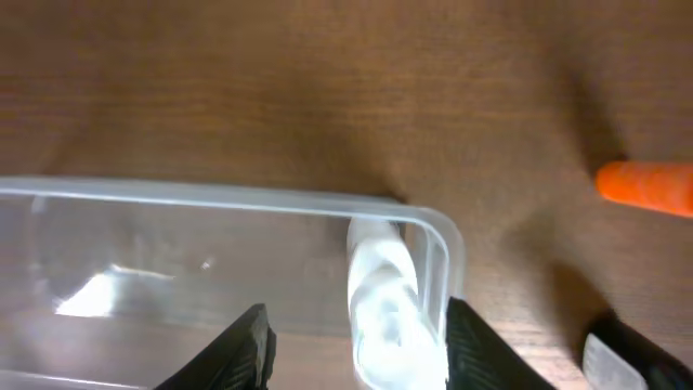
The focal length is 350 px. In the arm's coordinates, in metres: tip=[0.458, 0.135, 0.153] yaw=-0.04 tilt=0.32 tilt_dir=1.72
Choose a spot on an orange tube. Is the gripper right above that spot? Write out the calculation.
Orange tube: at (651, 185)
Going straight down, the gripper lands at: (358, 216)
Gap right in the picture ≈ 0.165 m
Gap up in the picture ≈ 0.029 m
Picture right, in the arm's axes = (cos(yaw), sin(yaw)) = (cos(-0.04), sin(-0.04)) = (0.999, -0.040)
Picture up, in the arm's axes = (-sin(yaw), cos(yaw)) = (0.040, 0.999)
Move = gap right × picture right + gap up × picture up = 0.165 × (0.999, -0.040) + 0.029 × (0.040, 0.999) = (0.166, 0.022) m
Goal = tip + move = (0.458, 0.135) + (0.166, 0.022) = (0.624, 0.157) m
Length of the move = √(0.166² + 0.022²) = 0.167 m
Lined up (within 0.02 m)? 0.167 ≥ 0.02, so no
